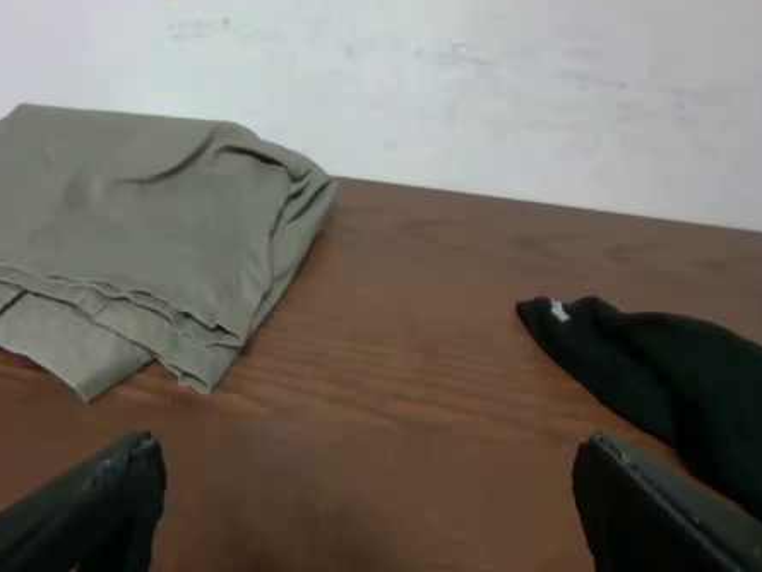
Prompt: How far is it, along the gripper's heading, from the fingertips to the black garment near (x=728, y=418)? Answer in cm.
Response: 18.9 centimeters.

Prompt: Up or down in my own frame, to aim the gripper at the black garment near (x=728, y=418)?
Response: Down.

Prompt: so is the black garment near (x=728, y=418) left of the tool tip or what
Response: No.

